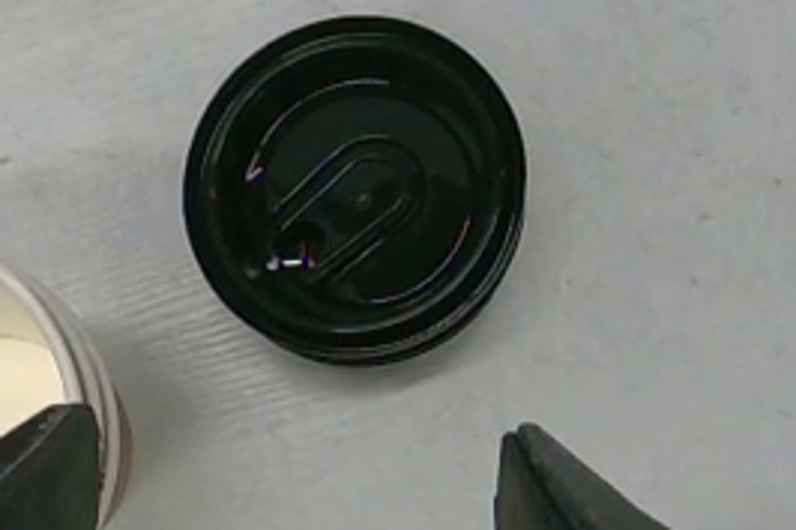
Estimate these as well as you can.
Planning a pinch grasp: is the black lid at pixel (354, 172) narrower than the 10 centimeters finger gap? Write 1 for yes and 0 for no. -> 1
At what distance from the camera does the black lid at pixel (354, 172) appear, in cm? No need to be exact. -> 32
